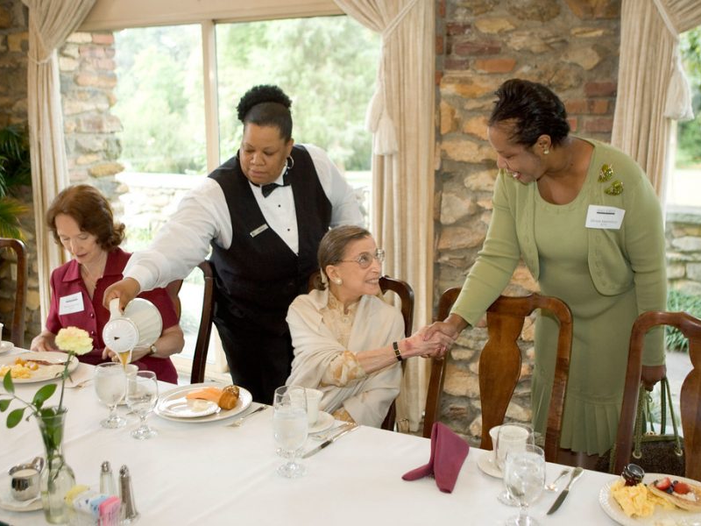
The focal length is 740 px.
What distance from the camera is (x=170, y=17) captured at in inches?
160

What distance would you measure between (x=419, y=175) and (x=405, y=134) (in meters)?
0.19

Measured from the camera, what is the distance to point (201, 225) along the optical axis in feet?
7.78

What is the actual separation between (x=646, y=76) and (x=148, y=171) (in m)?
3.03

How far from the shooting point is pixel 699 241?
3110 millimetres

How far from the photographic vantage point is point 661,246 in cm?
199

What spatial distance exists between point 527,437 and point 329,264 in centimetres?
96

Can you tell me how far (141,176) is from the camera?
467cm

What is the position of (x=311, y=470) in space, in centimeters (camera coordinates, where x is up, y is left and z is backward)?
(-44, 8, -156)

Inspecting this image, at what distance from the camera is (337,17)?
12.0 ft

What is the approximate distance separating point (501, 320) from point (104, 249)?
1.43 meters

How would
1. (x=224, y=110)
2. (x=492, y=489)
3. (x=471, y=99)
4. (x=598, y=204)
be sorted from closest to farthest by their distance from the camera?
1. (x=492, y=489)
2. (x=598, y=204)
3. (x=471, y=99)
4. (x=224, y=110)

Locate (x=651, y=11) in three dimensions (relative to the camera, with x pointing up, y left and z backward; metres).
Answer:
(0.93, -1.11, -2.70)

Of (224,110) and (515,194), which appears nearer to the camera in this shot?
(515,194)

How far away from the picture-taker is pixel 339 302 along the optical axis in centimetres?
232

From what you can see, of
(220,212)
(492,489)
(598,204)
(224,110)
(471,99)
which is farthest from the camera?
(224,110)

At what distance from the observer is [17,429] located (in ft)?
5.93

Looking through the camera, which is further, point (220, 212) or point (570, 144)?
point (220, 212)

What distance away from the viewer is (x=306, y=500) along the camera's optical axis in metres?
1.44

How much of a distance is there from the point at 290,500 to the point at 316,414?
1.06ft

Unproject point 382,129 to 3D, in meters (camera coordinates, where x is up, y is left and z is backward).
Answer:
(0.59, -0.14, -3.25)

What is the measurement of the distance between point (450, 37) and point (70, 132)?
2.62 m

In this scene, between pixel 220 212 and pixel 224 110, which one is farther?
pixel 224 110
